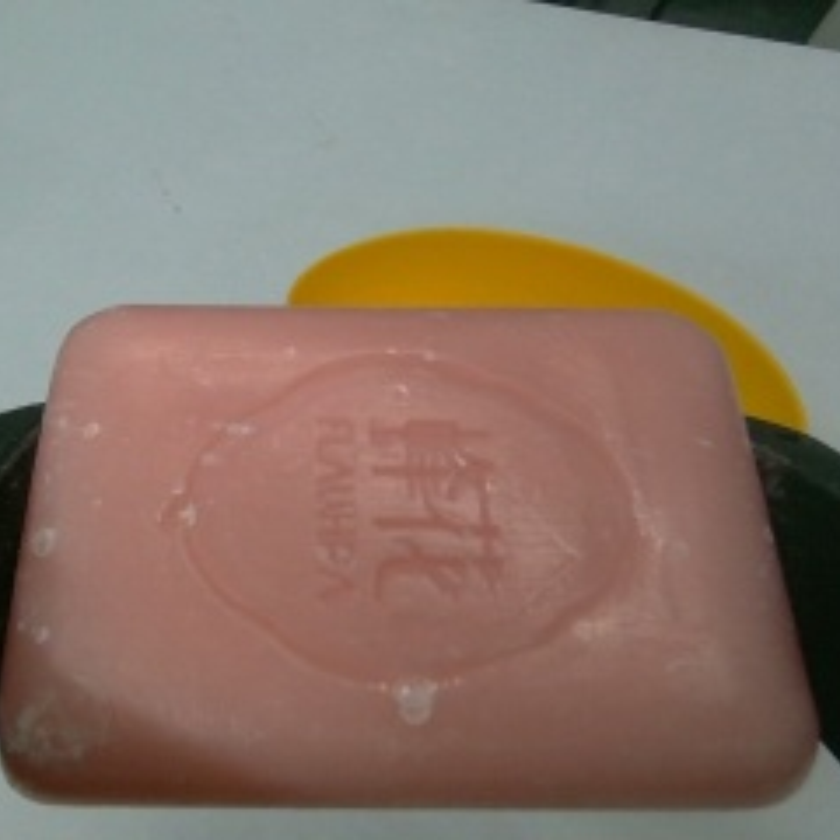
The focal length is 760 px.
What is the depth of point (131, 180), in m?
0.343
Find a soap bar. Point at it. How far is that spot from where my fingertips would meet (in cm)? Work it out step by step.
Where the fingertips would meet: at (370, 464), depth ≈ 11.2 cm
Soap bar: at (400, 586), depth ≈ 7.2 cm
Ahead = object depth - fingertip depth = 7.2 - 11.2 = -4.0 cm
Right of the fingertips ≈ 0.0 cm
Down from the fingertips ≈ 0.9 cm
Straight-line distance = √(ahead² + right² + down²) = √((-4.0)² + 0.0² + 0.9²) = 4.1 cm
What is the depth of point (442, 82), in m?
0.337
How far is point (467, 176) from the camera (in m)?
0.302
